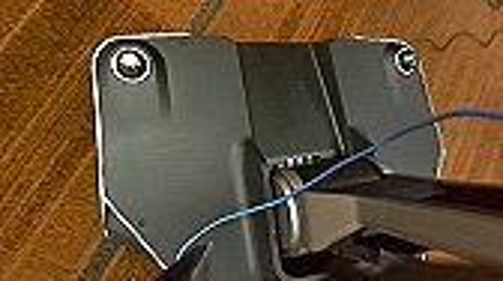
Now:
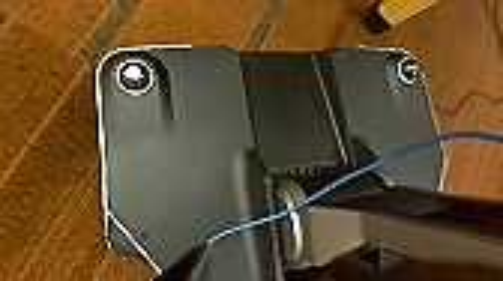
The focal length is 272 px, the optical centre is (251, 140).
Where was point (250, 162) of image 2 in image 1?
[247, 151]
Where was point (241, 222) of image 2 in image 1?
[236, 210]
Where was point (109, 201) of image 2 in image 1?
[106, 189]
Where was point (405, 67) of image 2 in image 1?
[403, 58]
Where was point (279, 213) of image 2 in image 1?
[276, 200]
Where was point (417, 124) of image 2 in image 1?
[411, 116]
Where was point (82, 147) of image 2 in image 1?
[76, 139]
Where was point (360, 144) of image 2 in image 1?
[357, 134]
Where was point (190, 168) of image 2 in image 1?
[183, 157]
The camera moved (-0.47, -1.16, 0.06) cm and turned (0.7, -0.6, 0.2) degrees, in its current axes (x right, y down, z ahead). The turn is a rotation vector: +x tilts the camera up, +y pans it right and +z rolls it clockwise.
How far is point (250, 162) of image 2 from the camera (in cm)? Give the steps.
Same point in image 1: (247, 151)
Lens distortion: small
With the camera's turn undone = (247, 151) rotated by (-0.7, 0.6, -0.2) degrees = (250, 154)
Shift in y = 154 - 162 = -8 px, too small to triangulate
Estimated depth ≈ 42.5 cm
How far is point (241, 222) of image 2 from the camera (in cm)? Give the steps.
Same point in image 1: (236, 210)
Lens distortion: small
With the camera's turn undone = (236, 210) rotated by (-0.7, 0.6, -0.2) degrees = (239, 214)
Shift in y = 214 - 222 = -8 px, too small to triangulate
Estimated depth ≈ 40.6 cm
